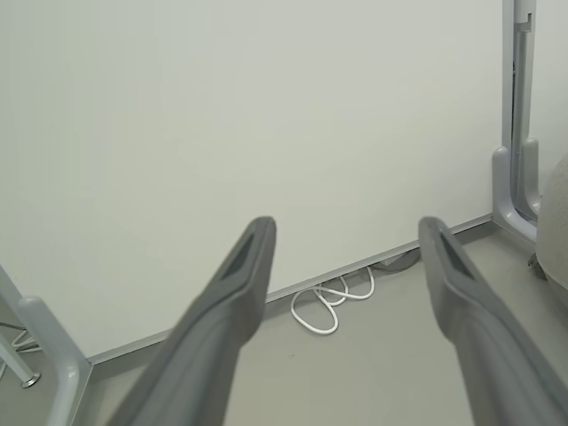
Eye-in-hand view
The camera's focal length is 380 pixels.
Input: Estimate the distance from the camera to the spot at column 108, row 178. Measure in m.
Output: around 0.657 m
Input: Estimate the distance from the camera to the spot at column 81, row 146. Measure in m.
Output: around 0.631 m
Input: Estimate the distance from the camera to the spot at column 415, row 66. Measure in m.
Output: around 0.645 m
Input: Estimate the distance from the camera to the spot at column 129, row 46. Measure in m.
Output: around 0.578 m
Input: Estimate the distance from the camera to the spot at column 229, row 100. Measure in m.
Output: around 0.629 m
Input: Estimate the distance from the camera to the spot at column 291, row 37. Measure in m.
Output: around 0.599 m
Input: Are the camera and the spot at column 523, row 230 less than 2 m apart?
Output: yes
